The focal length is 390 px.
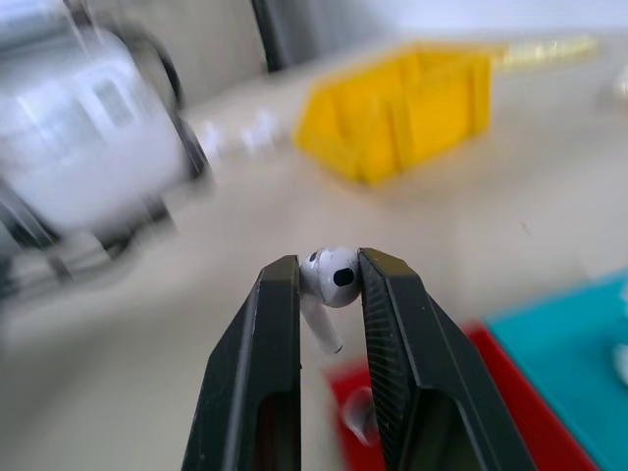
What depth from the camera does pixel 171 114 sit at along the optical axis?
0.123 metres

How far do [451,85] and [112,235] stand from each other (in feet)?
0.994

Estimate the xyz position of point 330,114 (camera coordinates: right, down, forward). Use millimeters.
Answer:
(24, -126, 405)

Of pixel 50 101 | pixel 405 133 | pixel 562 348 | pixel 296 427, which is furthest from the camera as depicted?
pixel 405 133

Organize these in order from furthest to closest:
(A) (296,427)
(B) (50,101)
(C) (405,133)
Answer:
1. (C) (405,133)
2. (B) (50,101)
3. (A) (296,427)

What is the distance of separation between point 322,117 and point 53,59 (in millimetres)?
313

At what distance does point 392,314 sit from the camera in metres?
0.069

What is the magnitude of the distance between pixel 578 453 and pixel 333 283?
0.318 feet

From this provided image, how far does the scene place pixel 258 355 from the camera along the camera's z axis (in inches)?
2.47

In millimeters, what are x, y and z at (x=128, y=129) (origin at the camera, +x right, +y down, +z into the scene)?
(-54, -32, 115)

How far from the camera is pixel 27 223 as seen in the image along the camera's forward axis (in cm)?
11.8

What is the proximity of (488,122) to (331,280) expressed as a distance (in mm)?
341

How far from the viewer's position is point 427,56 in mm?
417

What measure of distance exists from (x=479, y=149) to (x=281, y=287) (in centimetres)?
32.6

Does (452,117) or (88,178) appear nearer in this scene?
(88,178)

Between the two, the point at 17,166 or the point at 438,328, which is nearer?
the point at 438,328

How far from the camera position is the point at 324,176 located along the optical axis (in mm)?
374

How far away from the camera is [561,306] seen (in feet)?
0.551

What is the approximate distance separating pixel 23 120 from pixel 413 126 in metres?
0.286

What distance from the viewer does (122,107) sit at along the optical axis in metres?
0.114

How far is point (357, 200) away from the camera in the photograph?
0.328 metres

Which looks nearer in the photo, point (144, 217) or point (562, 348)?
point (144, 217)

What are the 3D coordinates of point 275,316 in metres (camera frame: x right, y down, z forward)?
(-0.006, 0.015, 0.069)
